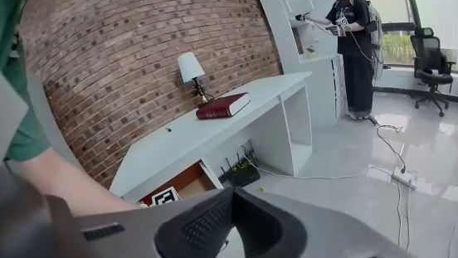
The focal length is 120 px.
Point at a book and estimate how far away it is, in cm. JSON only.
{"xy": [226, 107], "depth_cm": 45.8}
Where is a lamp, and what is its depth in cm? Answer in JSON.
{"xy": [191, 69], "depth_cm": 73.8}
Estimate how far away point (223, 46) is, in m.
1.00
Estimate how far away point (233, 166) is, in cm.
114.8
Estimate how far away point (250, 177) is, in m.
1.03
